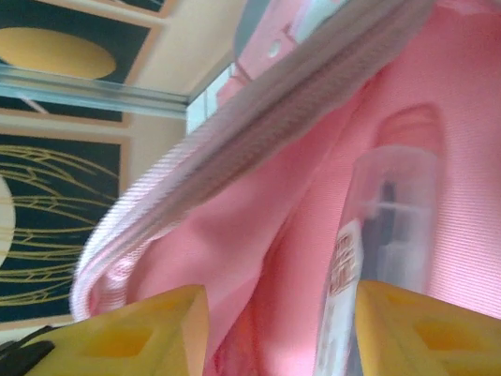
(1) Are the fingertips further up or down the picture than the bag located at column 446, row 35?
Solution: down
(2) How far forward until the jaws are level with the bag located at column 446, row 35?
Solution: 85 mm
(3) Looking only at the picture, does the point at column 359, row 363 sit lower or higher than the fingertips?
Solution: lower
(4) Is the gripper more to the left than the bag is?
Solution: yes
